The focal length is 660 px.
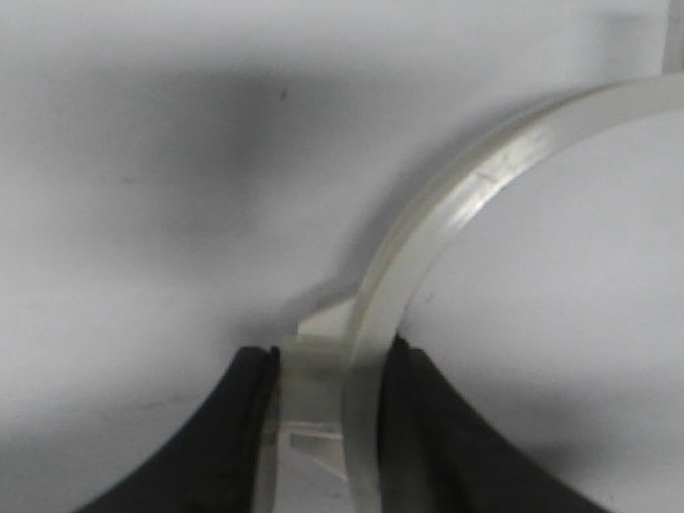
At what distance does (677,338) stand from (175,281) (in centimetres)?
12.1

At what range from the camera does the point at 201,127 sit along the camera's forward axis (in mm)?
130

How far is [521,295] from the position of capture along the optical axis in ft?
0.50

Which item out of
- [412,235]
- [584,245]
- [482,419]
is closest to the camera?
[482,419]

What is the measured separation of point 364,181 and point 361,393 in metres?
0.04

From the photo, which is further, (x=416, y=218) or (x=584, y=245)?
(x=584, y=245)

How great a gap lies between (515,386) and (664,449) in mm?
45

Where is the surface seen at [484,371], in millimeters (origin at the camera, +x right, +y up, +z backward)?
(33, -26, -153)

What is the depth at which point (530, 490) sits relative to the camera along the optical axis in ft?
0.25

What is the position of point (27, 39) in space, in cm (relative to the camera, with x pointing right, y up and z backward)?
(-5.8, 4.0, -12.0)

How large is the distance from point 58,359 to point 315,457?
5.5 cm

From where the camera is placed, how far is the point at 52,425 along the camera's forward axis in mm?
130

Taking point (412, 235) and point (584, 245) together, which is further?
point (584, 245)

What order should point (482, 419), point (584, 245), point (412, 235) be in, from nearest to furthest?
point (482, 419) → point (412, 235) → point (584, 245)

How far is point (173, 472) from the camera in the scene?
79mm

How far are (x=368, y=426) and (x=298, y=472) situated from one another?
0.03 meters

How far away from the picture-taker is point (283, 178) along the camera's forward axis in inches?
5.32

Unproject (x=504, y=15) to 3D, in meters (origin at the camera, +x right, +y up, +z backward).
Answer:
(0.035, 0.052, -0.142)

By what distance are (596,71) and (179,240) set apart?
0.10 metres

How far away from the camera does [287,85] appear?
133mm

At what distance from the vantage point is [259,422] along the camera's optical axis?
0.316 feet

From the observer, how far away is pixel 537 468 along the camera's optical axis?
0.08 meters
